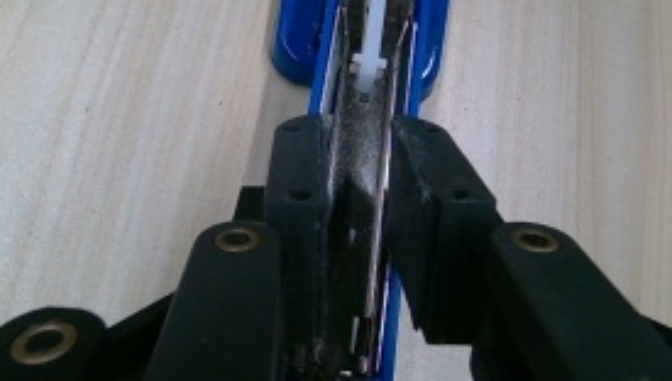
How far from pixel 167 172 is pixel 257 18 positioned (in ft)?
0.182

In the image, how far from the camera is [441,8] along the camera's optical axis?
0.159 m

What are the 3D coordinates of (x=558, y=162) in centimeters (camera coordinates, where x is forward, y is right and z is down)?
(16.4, 6.8, -0.9)

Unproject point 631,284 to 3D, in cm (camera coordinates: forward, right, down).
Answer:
(15.6, 8.5, 2.7)

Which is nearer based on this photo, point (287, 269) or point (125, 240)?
point (287, 269)

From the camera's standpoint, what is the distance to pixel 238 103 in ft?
0.493

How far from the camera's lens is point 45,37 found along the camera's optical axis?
14.6 cm

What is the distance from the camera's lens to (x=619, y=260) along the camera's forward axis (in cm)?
15.8

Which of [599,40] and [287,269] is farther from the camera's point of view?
[599,40]

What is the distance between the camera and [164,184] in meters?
0.140

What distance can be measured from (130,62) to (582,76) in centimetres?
14.2

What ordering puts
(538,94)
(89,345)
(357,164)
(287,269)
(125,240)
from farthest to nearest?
(538,94), (125,240), (357,164), (287,269), (89,345)

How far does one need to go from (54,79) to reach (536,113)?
0.469ft

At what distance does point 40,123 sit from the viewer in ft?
0.455

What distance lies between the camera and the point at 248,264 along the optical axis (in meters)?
0.069

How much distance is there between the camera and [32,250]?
13.0cm

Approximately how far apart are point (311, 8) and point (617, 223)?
111 mm

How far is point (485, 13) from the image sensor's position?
0.175m

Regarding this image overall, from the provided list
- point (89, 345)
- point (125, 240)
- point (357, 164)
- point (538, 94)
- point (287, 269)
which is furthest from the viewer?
point (538, 94)

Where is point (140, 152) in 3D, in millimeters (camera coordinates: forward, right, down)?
(141, -53, -10)

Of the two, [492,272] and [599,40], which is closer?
[492,272]

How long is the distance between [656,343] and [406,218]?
0.039 meters

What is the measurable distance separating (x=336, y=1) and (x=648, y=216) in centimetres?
11.5
